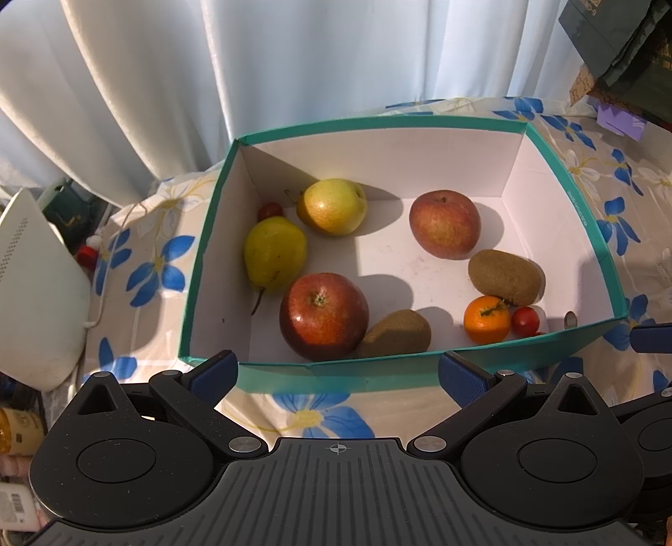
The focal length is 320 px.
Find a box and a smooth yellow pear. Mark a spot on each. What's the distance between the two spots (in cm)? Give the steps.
Box: at (535, 215), depth ≈ 26.0 cm
Smooth yellow pear: at (334, 205), depth ≈ 27.5 cm
Offset in the image plane ≈ 19.7 cm
Depth offset = 27.5 - 26.0 = 1.5 cm
Distance = √(offset in the image plane² + depth offset²) = √(19.7² + 1.5²) = 19.8 cm
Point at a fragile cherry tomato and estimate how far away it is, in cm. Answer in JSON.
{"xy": [526, 319], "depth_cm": 23.5}
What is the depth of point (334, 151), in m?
0.279
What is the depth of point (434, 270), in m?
0.291
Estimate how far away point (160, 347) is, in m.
0.282
